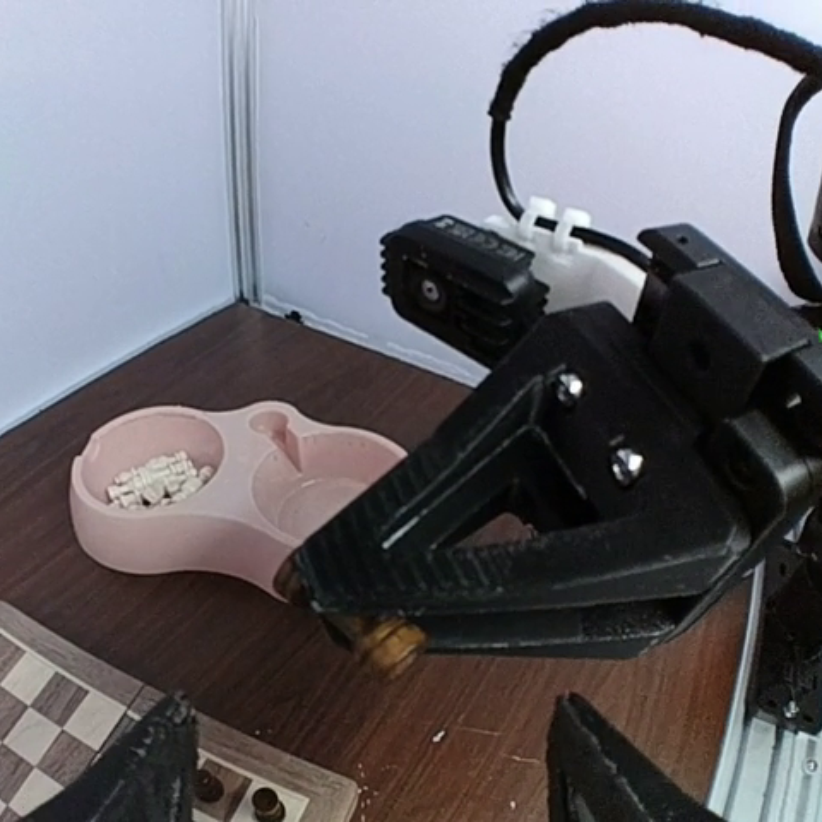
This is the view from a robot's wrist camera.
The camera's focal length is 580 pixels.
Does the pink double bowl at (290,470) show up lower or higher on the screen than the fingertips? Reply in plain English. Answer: In the picture, the pink double bowl at (290,470) appears higher than the fingertips.
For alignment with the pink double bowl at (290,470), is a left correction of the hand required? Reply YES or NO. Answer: YES
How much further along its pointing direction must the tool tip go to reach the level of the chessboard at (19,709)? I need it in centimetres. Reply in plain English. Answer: Looking down the gripper's axis, the fingertips are behind the chessboard at (19,709) by 12.3cm.
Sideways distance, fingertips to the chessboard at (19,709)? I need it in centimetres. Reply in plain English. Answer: The left/right displacement of the chessboard at (19,709) relative to the tool tip is 22.0cm to the left.
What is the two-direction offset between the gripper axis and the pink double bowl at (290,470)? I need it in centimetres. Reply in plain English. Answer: The alignment correction needed for the pink double bowl at (290,470) in the gripper's own frame is 7.0cm to the left and 14.0cm down.
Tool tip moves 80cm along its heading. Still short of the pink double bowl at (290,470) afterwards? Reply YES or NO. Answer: NO
